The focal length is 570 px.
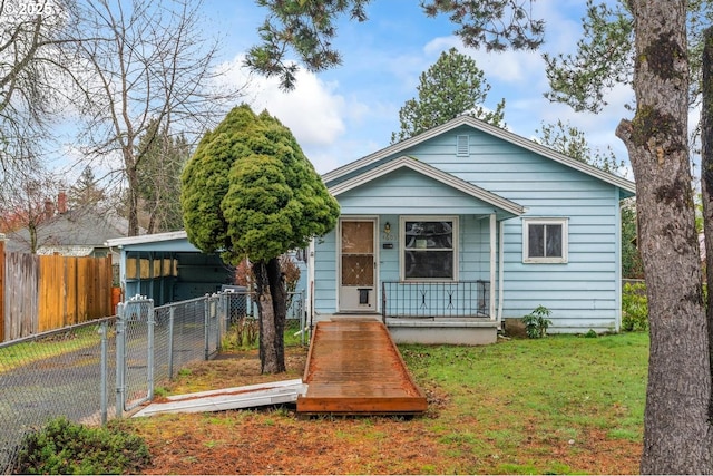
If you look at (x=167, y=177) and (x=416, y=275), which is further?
(x=167, y=177)

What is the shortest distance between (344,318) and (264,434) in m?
6.74

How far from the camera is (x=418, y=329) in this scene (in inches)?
464

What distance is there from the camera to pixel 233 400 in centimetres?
646

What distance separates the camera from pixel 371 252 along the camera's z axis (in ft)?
41.7

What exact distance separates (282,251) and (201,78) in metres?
11.3

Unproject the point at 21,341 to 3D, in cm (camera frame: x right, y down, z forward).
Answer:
(-224, 69, 384)

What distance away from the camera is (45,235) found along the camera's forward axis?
26.7 metres

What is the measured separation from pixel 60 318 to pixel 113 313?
8.68 feet

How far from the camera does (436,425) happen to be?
5910 mm

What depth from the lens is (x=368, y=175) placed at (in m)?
11.2

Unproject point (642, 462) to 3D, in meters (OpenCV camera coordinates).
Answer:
(1.85, 1.45, 3.72)

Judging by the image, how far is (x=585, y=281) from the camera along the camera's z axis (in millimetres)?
13172

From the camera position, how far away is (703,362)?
3.53 meters

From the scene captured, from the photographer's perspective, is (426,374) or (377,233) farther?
(377,233)

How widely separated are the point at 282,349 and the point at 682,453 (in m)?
6.00

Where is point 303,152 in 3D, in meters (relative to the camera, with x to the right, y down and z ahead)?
(-0.81, -1.31, 8.77)

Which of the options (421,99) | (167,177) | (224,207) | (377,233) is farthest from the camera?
(421,99)

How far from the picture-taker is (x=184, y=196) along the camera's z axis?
8305 mm

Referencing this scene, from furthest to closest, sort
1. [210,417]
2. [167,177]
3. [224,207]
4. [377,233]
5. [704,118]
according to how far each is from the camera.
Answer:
[167,177] > [377,233] > [224,207] > [210,417] > [704,118]

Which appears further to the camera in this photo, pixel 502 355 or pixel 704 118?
pixel 502 355

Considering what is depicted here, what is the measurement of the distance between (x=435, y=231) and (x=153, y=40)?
34.8ft

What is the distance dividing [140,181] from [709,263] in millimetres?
21187
